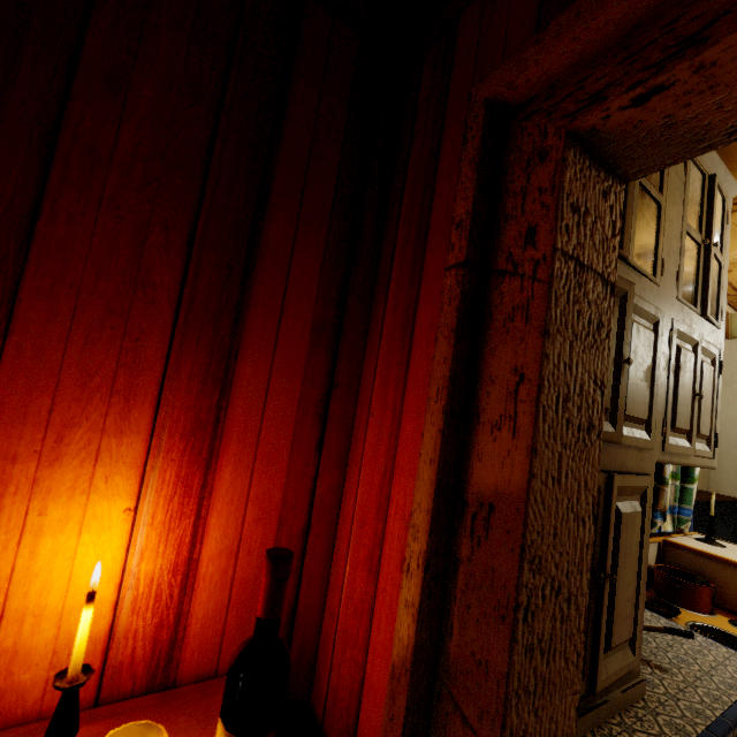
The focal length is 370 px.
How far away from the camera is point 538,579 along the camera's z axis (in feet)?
1.99

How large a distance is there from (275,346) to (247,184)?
453 mm

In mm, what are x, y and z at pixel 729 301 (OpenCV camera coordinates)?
(3054, -570, 3117)

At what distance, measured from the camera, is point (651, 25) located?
0.56 metres

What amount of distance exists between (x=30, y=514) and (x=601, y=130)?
135 centimetres

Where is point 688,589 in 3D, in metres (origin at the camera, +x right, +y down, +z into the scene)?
(1.72, 1.19, 1.99)

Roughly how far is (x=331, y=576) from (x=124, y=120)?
1.35m

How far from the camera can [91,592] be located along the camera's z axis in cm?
70

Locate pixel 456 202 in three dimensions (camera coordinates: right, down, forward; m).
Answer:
(0.19, -0.36, 0.79)

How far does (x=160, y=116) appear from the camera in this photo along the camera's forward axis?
915mm

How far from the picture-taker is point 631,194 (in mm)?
1134

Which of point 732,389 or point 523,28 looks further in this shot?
point 732,389

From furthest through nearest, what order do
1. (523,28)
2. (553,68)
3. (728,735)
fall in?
(728,735)
(523,28)
(553,68)

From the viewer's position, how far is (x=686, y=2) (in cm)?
53

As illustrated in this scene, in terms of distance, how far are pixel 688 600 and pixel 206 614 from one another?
8.01 ft

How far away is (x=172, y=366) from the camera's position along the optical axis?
0.93 m

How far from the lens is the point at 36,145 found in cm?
79

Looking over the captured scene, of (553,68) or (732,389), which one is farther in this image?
(732,389)

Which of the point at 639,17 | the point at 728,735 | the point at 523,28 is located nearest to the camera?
the point at 639,17

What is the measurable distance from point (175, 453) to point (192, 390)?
160 mm

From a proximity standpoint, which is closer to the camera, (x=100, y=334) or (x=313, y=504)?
(x=100, y=334)

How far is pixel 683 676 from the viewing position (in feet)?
4.28

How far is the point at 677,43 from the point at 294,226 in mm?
876
